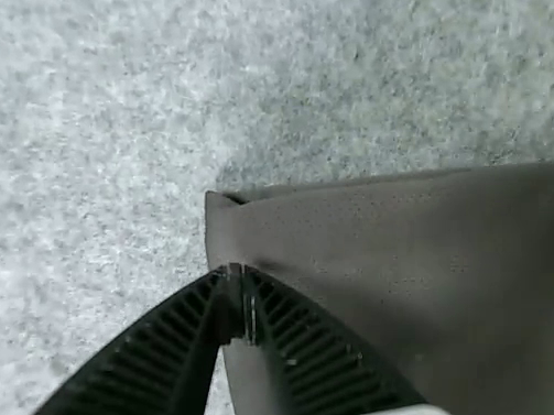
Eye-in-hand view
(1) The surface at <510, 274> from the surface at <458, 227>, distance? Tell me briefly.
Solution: Best guess: 0.8 inches.
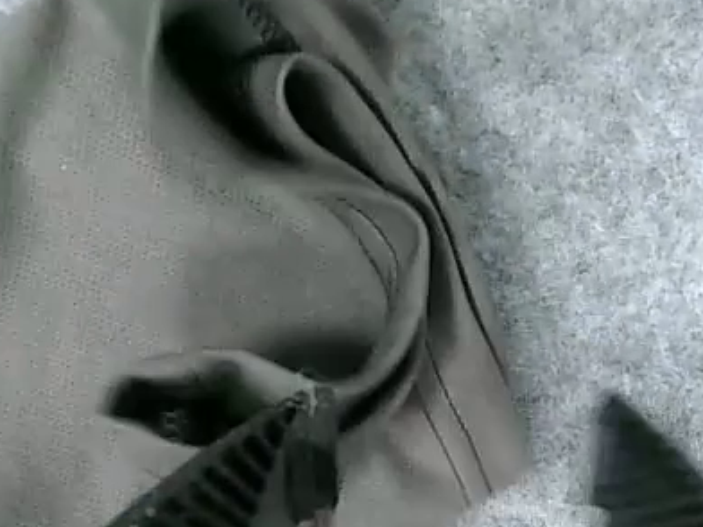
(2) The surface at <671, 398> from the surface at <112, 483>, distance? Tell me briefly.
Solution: Best guess: 5.6 inches.
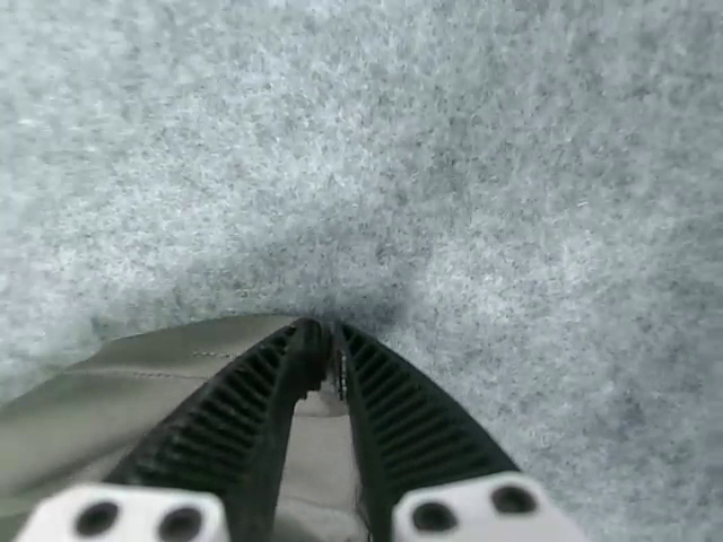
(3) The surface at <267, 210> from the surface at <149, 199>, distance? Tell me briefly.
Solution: Best guess: 1.4 inches.
